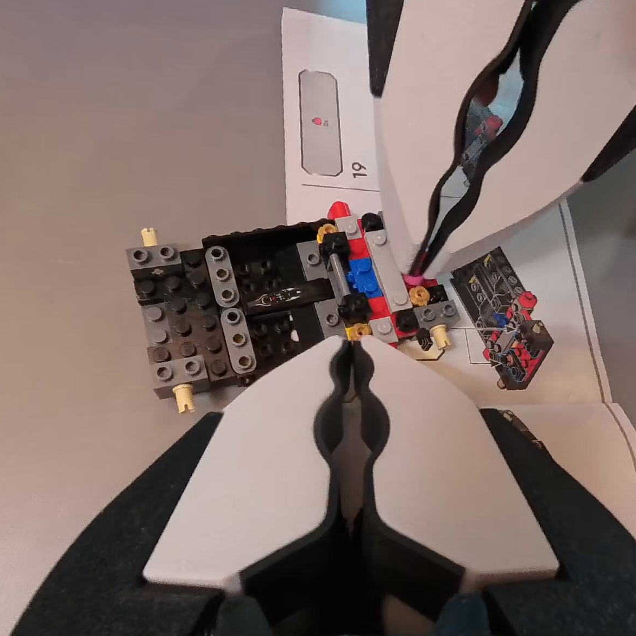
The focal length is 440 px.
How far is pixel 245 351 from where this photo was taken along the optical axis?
14.6cm

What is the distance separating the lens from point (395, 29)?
0.11 meters

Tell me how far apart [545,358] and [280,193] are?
0.13 m

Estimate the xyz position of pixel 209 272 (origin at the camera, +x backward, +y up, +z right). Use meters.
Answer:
(-0.157, 0.014, -0.036)

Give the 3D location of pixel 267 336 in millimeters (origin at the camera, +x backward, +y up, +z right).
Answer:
(-156, -8, -17)

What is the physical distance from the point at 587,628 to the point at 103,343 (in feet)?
0.50

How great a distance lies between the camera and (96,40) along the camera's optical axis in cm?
20.6

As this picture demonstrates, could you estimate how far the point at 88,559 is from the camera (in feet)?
0.21

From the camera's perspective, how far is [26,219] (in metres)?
0.17

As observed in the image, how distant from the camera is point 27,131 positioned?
18.4cm

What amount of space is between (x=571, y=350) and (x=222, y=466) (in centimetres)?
15.3

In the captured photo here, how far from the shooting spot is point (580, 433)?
15.2 cm

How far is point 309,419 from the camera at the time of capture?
0.09 meters

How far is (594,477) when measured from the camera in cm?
14.2

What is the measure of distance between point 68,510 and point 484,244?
152mm

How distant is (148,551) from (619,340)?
7.64 inches

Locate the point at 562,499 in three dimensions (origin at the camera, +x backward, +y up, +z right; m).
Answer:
(-0.068, -0.031, 0.042)
